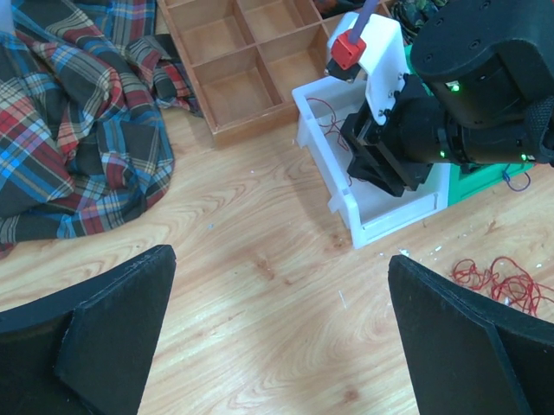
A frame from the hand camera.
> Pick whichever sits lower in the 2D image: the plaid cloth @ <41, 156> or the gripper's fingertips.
The gripper's fingertips.
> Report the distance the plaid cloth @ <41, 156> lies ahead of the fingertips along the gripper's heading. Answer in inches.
8.3
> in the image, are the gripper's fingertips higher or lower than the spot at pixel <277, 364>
Higher.
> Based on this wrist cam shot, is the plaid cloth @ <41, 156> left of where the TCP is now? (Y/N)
Y.
